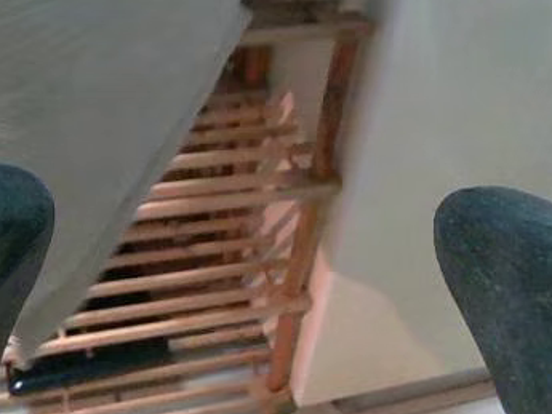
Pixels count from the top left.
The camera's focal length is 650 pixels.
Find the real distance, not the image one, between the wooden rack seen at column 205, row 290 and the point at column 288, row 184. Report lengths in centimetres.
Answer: Approx. 25.6 centimeters.
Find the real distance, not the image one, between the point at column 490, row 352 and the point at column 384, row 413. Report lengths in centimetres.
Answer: Approx. 96.2 centimeters.
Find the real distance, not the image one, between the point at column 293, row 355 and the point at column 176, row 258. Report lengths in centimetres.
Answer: Approx. 19.9 centimeters.
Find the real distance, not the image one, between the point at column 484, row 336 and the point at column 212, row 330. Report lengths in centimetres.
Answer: Approx. 87.8 centimeters.
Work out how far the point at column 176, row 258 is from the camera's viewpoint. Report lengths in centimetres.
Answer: Approx. 86.9 centimeters.
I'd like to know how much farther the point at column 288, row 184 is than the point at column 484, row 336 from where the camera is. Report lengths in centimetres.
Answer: Approx. 59.0 centimeters.
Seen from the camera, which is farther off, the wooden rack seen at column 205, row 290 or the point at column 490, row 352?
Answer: The wooden rack seen at column 205, row 290.
